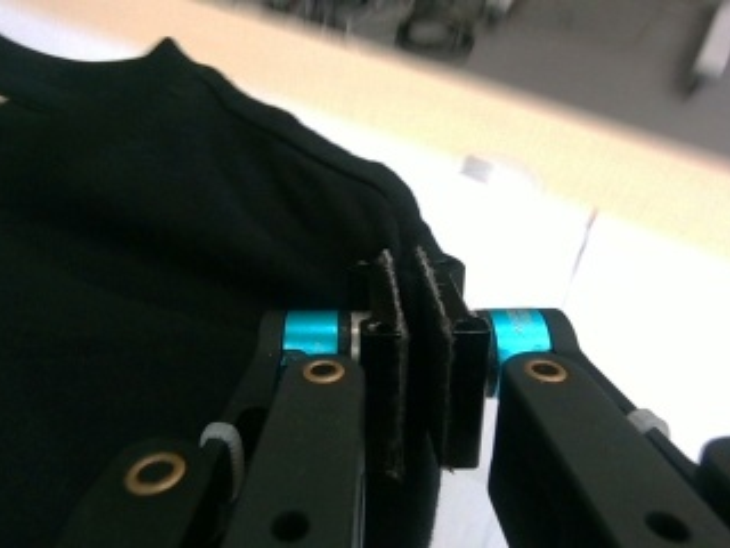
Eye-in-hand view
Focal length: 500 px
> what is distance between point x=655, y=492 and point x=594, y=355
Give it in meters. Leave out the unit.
0.153
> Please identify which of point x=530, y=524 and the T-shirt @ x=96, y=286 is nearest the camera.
point x=530, y=524
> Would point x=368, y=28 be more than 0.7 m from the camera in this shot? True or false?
True
